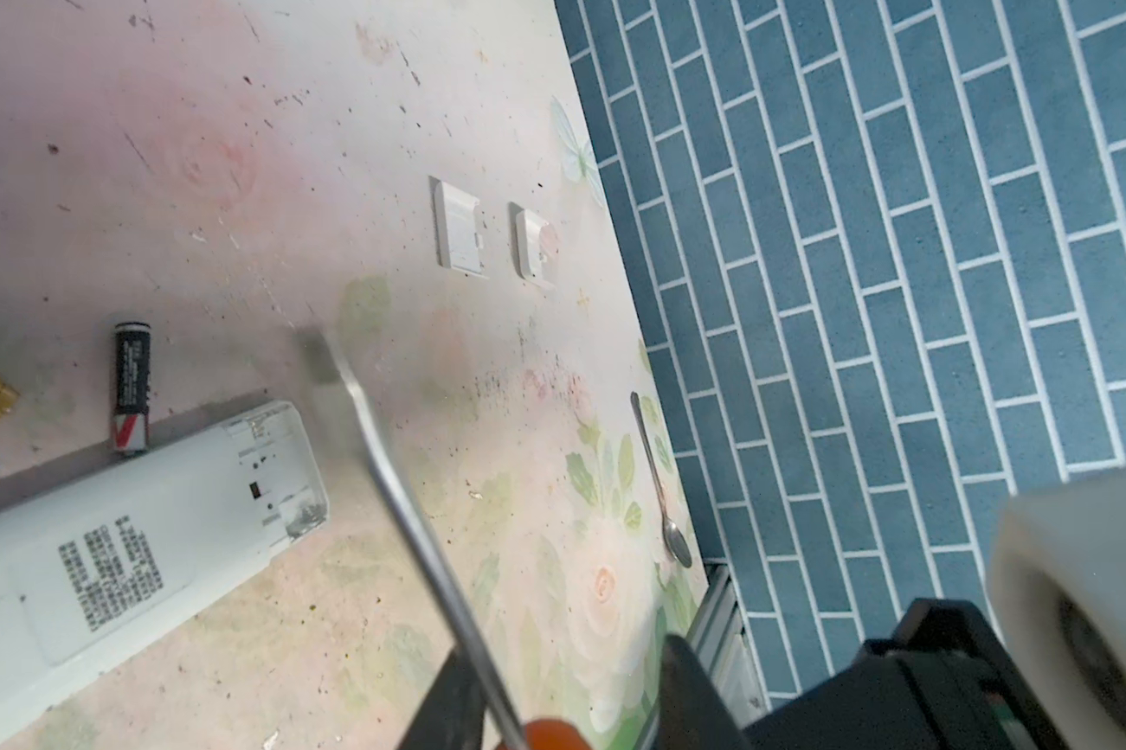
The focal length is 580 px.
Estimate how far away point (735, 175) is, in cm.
63.9
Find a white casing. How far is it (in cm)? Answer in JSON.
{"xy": [136, 543], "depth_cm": 18.5}
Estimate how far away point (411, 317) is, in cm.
33.9
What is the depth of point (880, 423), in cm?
59.7
